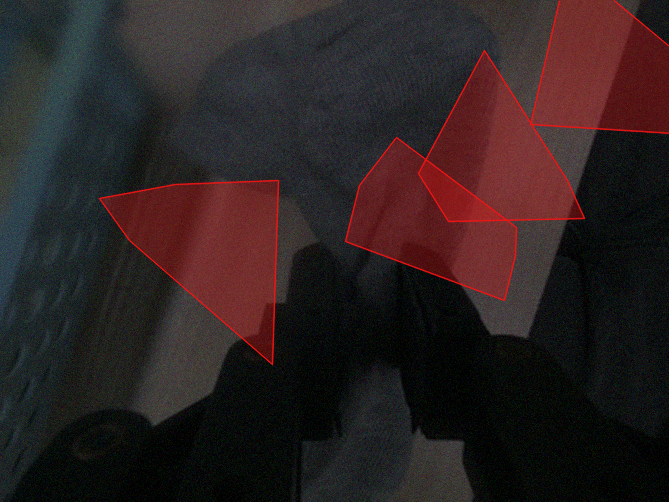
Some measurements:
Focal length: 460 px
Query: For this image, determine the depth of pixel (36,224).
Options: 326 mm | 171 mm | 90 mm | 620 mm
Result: 90 mm
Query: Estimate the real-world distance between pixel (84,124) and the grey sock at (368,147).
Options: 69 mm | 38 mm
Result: 69 mm
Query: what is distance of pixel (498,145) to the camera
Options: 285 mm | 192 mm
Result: 192 mm
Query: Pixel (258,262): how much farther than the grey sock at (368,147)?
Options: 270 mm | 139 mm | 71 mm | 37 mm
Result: 71 mm
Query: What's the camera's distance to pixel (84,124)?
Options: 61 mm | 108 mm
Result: 108 mm
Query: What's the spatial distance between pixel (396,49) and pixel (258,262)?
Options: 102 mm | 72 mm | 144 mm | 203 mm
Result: 102 mm
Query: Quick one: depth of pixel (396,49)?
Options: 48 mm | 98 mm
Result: 98 mm
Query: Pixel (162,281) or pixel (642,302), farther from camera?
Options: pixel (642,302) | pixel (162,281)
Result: pixel (642,302)
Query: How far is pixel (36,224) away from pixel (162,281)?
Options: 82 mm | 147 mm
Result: 82 mm
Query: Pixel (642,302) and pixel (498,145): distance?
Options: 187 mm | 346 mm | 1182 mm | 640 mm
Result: 187 mm
